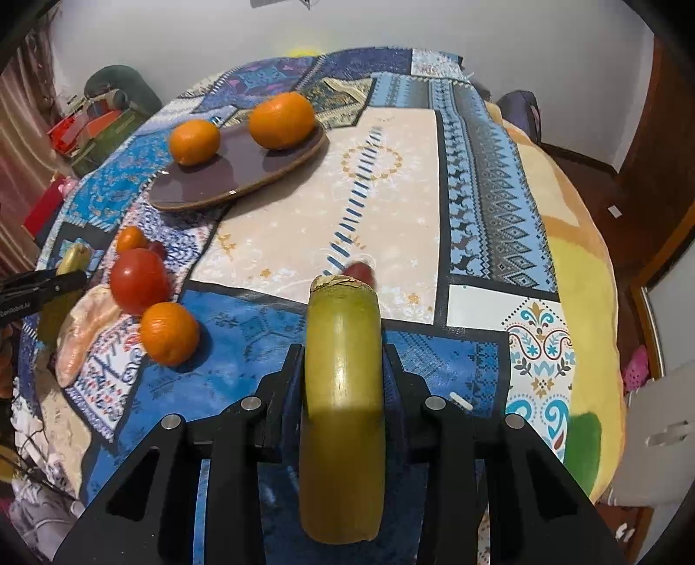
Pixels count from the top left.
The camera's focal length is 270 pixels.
Relative to the camera, the round table at (391, 208) sits at a depth of 185 mm.
From where the picture was taken, the spot at pixel (314, 134) is about 234 mm away.
Given the spot at pixel (355, 231) and the spot at pixel (269, 362), the farther one from the lens is the spot at pixel (355, 231).
The spot at pixel (217, 254) lies at roughly 179 mm from the camera.
As for the spot at pixel (431, 437) and the spot at pixel (342, 287), the farther away is the spot at pixel (342, 287).
The distance from the camera to the spot at pixel (307, 86) is 377 mm.
